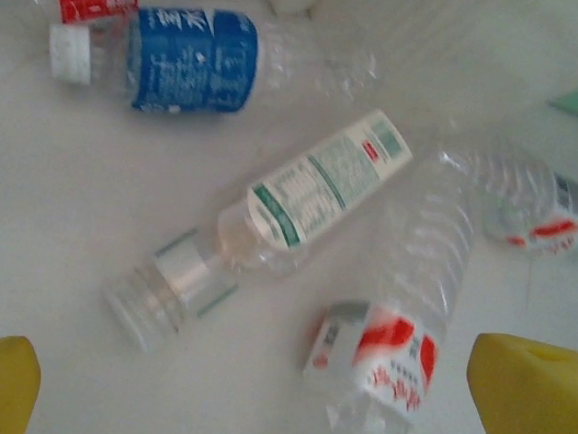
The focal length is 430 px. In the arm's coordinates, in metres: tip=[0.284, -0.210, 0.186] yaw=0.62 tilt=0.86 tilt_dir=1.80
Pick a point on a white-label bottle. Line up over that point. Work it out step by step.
White-label bottle: at (321, 187)
Where the gripper would land: (145, 351)
Error right in the picture: about 0.087 m
Error up in the picture: about 0.084 m
Picture right, in the arm's axes = (cos(yaw), sin(yaw)) = (cos(0.62), sin(0.62)) = (0.814, 0.581)
Picture up, in the arm's axes = (-sin(yaw), cos(yaw)) = (-0.581, 0.814)
Move = error right * picture right + error up * picture up = 0.087 * (0.814, 0.581) + 0.084 * (-0.581, 0.814) = (0.022, 0.119) m
New position = tip + move = (0.284, -0.210) + (0.022, 0.119) = (0.306, -0.091) m
Distance to move = sqrt(0.022^2 + 0.119^2) = 0.121 m
Lined up already (within 0.02 m)? 0.121 >= 0.02, so no
